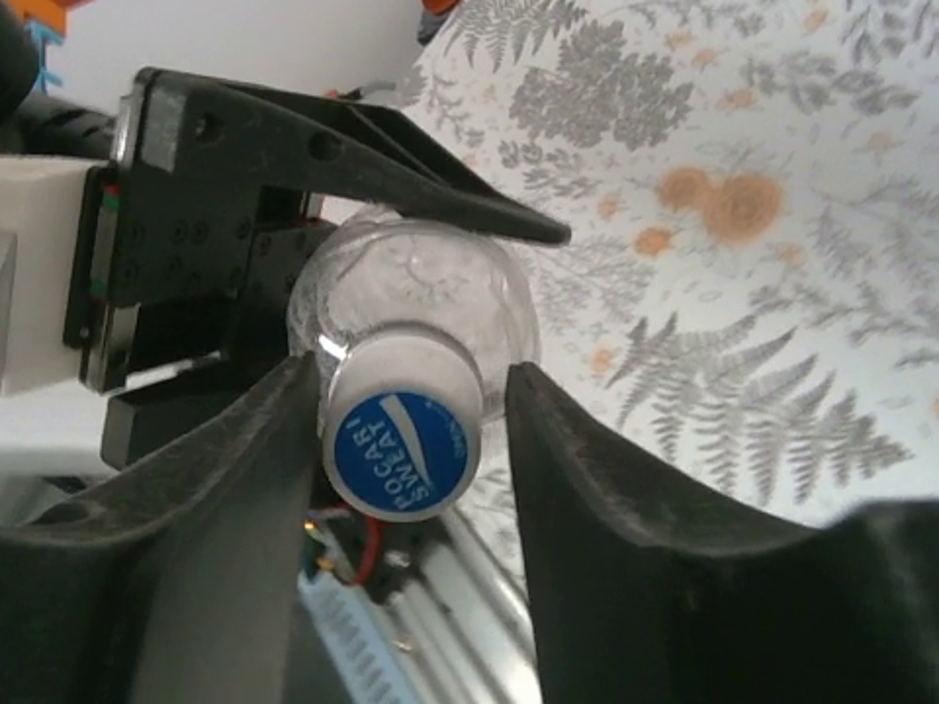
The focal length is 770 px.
Q: Give me the width of the white cap located at (403, 415), please.
(A) 2.8 centimeters (B) 1.4 centimeters
A: (A) 2.8 centimeters
Q: How far into the scene is the white cap located at (403, 415), counting from the camera?
(A) 28.8 centimeters (B) 60.8 centimeters (C) 13.6 centimeters
A: (C) 13.6 centimeters
